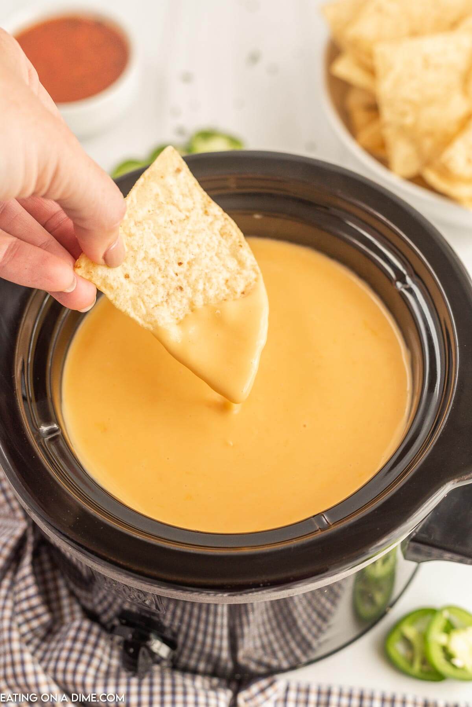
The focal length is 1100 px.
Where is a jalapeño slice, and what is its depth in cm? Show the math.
Position in the image: (412, 645)
Edge pixels: (409, 614), (415, 676)
Apparent size = √((415 - 409)² + (676 - 614)²) = 62 px
Actual size ≈ 3.1 cm
Distance = focal length × actual size / apparent size = 1100 × 3.1 / 62 = 55.0 cm
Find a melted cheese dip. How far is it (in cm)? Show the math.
Position in the image: (263, 436)
Edge pixels: (74, 447), (408, 363)
Apparent size = √((408 - 74)² + (447 - 363)²) = 344 px
Actual size ≈ 16.0 cm
Distance = focal length × actual size / apparent size = 1100 × 16.0 / 344 = 51.2 cm
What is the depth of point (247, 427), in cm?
50.2
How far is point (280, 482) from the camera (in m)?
0.486
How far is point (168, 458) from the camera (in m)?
0.495
